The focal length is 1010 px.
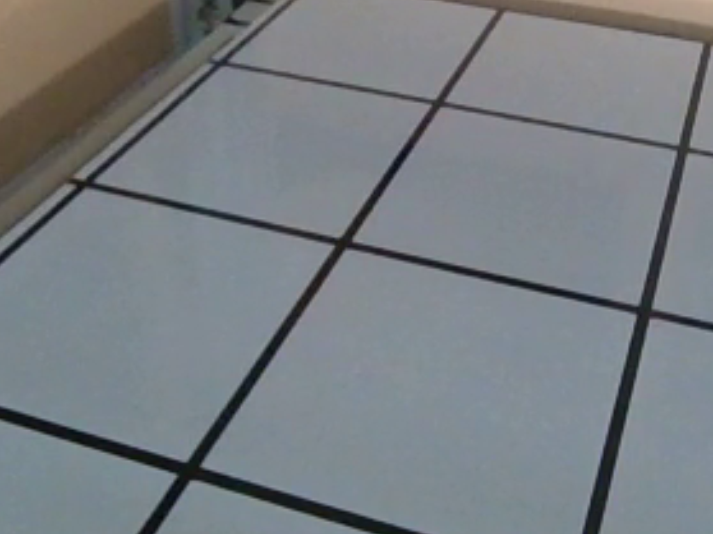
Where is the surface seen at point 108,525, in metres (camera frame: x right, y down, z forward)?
(-0.058, 0.060, 0.253)

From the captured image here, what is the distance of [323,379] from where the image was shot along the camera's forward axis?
28.9 centimetres

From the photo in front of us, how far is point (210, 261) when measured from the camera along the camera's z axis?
0.33 metres

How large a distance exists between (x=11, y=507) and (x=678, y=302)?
195mm

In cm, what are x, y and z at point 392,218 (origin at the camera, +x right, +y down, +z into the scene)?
(1.3, -1.7, 34.9)

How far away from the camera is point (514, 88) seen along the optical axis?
41.8 cm

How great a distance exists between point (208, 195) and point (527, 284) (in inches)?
4.66

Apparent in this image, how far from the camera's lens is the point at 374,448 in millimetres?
269

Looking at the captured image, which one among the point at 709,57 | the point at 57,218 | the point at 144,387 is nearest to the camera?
the point at 144,387

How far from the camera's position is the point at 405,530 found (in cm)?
24.9

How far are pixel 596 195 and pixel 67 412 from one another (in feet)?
0.62

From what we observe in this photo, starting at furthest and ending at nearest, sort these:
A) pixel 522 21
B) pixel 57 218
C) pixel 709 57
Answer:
pixel 522 21, pixel 709 57, pixel 57 218

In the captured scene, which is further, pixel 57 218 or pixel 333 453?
pixel 57 218

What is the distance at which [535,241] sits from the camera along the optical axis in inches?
13.23

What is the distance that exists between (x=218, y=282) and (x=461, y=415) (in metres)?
0.09

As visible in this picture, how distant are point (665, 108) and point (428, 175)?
0.365 ft

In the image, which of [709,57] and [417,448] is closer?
[417,448]

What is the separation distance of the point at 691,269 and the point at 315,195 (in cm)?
13.1

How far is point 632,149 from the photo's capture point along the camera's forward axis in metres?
0.38

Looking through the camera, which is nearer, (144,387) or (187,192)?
(144,387)

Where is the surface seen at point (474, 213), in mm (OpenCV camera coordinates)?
(41, -19, 349)

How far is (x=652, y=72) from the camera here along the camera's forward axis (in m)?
0.43

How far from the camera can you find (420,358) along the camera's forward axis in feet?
0.96
